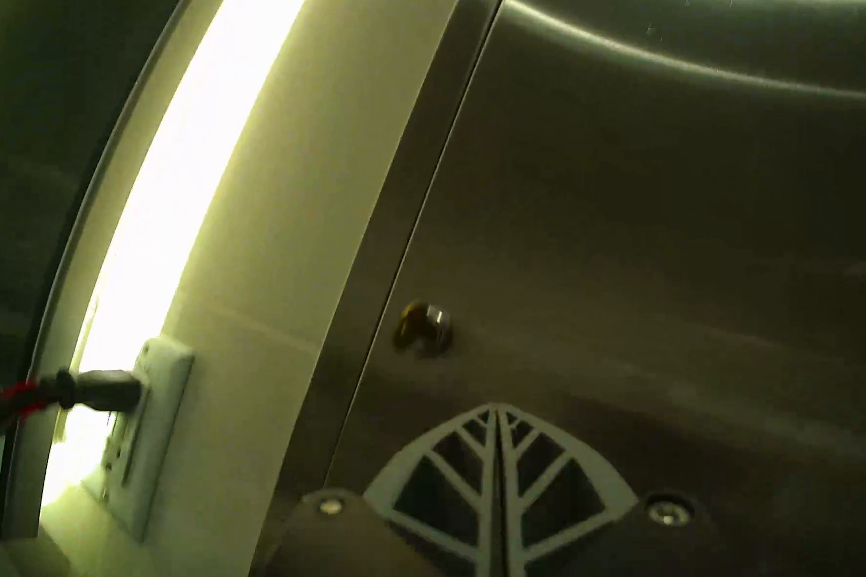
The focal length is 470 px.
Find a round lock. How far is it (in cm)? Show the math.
Pixel: (438, 321)
Endpoints: (397, 323), (452, 335)
Apparent size = √((452 − 397)² + (335 − 323)²) = 56 px
Physical size ≈ 2.4 cm
Depth = focal length × physical size / apparent size = 470 × 2.4 / 56 = 20.1 cm
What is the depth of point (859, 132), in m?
0.176
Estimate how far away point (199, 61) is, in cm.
26.5
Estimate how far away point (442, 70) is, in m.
0.238
